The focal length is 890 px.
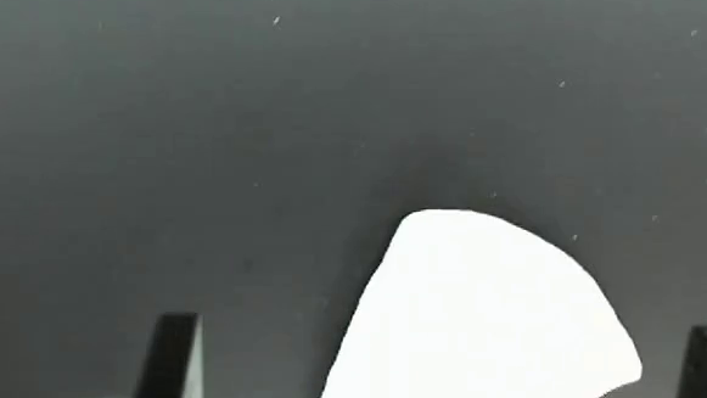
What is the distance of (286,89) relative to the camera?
490 millimetres

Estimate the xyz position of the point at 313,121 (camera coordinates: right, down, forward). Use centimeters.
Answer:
(-2.3, -4.3, 49.9)

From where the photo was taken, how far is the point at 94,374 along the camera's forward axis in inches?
21.85

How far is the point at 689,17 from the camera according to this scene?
0.49 meters

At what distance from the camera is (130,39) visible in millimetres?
473

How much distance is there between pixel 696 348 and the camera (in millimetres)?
162

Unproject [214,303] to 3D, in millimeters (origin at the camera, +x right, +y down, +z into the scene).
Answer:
(-86, 64, 541)

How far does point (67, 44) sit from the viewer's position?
47.2 cm

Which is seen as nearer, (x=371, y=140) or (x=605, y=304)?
(x=371, y=140)

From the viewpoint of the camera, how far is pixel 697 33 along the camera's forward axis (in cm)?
49.5

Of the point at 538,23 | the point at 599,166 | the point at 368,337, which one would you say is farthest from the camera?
the point at 368,337

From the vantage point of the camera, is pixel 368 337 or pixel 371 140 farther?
pixel 368 337

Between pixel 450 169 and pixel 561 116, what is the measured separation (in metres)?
0.07

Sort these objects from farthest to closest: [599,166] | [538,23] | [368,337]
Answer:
[368,337]
[599,166]
[538,23]

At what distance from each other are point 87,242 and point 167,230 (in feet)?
0.16

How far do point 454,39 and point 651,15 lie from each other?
103 mm

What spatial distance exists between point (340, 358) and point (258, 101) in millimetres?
175

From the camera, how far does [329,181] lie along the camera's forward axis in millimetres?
513

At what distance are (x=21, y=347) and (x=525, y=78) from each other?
1.128 ft

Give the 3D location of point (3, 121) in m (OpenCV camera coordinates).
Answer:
(-0.195, -0.044, 0.486)

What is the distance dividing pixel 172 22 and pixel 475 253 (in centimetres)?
22.0

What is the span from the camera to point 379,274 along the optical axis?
21.23 inches

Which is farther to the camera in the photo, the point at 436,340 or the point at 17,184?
the point at 436,340
